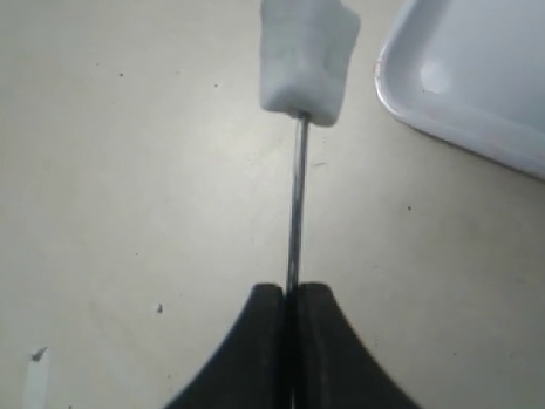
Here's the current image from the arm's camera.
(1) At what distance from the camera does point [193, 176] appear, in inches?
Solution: 13.2 inches
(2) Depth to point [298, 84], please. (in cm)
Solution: 10.3 centimetres
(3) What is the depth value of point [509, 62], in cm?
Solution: 24.6 centimetres
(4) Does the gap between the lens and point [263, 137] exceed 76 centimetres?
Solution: no
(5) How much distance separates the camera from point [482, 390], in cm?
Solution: 22.2 centimetres
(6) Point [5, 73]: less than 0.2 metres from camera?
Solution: no
